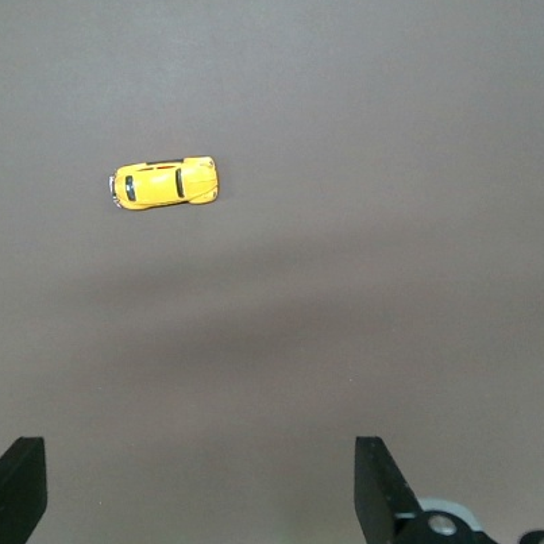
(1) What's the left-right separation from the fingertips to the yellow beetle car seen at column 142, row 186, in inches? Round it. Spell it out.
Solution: Three inches to the left.
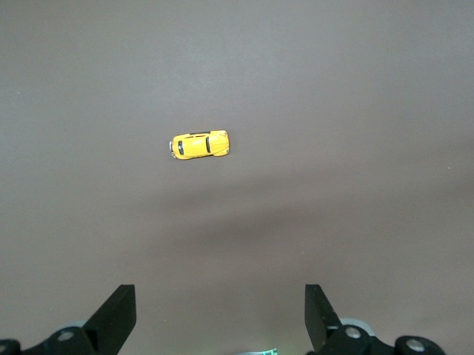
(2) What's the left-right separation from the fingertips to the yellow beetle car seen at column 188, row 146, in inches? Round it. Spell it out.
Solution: Three inches to the left.
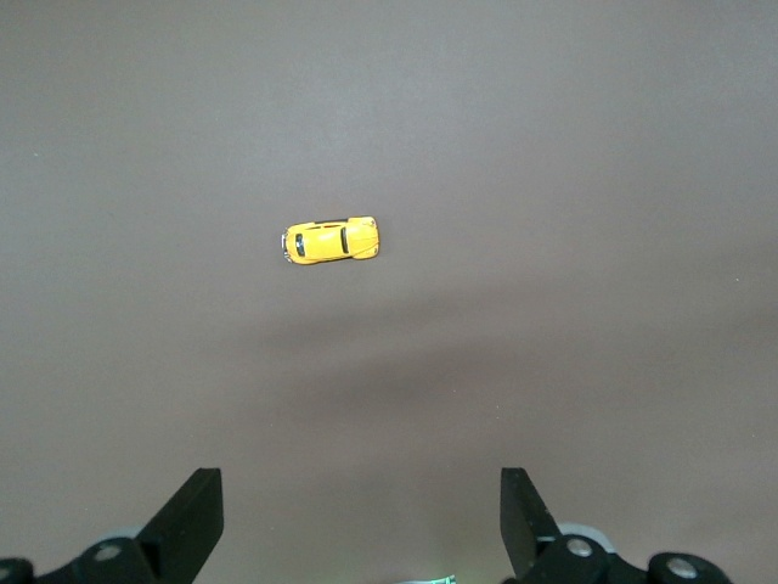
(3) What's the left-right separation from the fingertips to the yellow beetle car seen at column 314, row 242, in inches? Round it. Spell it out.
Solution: Three inches to the left.
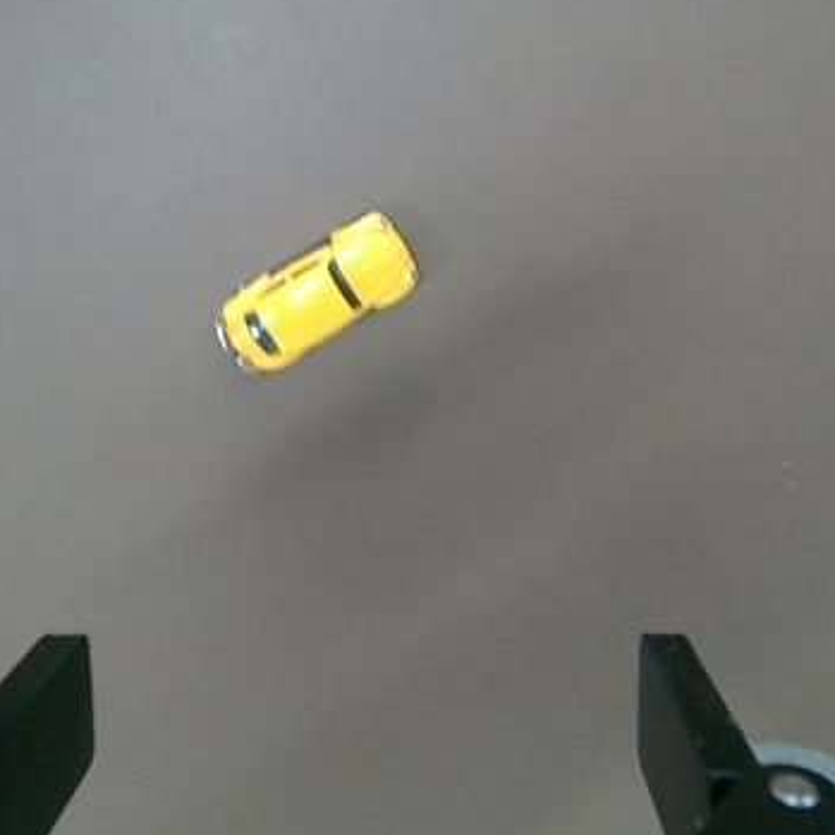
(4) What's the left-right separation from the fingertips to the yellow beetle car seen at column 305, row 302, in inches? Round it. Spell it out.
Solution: Two inches to the left.
